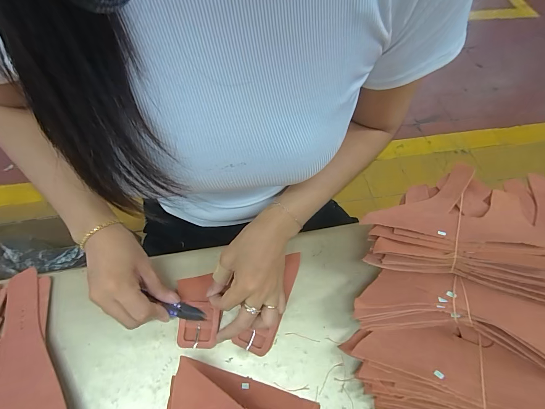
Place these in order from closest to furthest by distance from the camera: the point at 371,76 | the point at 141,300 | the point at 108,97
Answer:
the point at 108,97, the point at 371,76, the point at 141,300

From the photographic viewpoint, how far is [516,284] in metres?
0.263

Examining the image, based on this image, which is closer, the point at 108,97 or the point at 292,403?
the point at 108,97

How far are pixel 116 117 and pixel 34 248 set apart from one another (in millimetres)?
677

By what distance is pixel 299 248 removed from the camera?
395 millimetres

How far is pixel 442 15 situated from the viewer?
0.658ft

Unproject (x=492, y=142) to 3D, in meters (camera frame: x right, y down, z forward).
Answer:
(1.137, -0.321, 1.465)

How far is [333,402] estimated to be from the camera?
31.6 cm

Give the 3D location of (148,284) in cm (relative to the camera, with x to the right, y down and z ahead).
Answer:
(-14.3, 9.2, 32.7)

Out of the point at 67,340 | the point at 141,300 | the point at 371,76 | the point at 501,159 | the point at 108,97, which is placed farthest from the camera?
the point at 501,159

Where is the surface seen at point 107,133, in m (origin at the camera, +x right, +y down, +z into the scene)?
(-0.114, -0.049, 0.195)

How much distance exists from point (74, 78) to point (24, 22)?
0.031 m

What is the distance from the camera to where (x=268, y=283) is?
313 mm

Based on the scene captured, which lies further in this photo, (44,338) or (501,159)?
(501,159)

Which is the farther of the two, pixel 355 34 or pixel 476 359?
pixel 476 359

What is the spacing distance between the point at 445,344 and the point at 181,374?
0.271m

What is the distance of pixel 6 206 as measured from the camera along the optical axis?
1.230 m

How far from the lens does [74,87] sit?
0.568 feet

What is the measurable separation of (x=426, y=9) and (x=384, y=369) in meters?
0.316

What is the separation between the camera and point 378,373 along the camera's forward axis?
29.3 cm

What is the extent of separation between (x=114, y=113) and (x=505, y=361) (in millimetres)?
385

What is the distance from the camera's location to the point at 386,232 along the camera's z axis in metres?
0.318

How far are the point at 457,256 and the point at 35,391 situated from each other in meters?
0.451
